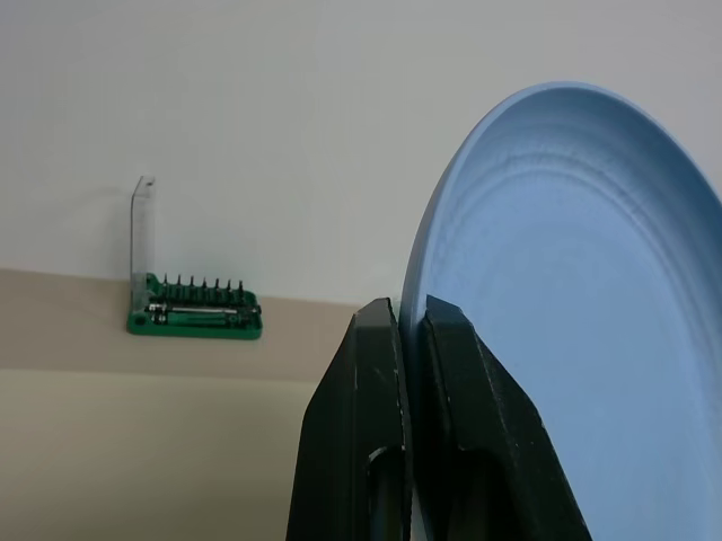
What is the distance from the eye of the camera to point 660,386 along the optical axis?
6.69 inches

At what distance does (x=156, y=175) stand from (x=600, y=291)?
0.54m

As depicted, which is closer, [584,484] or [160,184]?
[584,484]

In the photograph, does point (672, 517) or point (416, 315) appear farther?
point (672, 517)

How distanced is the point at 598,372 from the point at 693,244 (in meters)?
0.09

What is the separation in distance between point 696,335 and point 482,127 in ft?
0.47

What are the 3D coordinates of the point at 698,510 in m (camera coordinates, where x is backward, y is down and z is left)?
(-0.161, 0.086, -0.122)

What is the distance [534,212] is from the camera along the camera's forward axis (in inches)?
5.84

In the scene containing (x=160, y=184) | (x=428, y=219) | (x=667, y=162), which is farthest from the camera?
(x=160, y=184)

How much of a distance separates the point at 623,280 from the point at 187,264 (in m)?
0.56

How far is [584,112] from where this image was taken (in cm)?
15.5

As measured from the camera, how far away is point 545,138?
15.1 cm

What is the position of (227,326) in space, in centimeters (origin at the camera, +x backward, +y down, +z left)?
(-54.4, 6.5, 16.2)

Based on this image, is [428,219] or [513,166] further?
[513,166]

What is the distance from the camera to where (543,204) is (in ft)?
0.50

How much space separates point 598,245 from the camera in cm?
16.5

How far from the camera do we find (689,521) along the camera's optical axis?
15.5 cm

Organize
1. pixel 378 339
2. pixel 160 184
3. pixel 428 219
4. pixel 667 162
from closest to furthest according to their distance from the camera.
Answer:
pixel 378 339 < pixel 428 219 < pixel 667 162 < pixel 160 184

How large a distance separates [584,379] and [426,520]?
98mm

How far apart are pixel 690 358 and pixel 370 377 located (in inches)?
7.16

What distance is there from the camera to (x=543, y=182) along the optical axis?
15.3 cm

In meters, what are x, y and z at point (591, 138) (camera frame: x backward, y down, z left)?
(-0.162, -0.049, -0.084)

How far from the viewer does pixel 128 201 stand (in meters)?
0.56
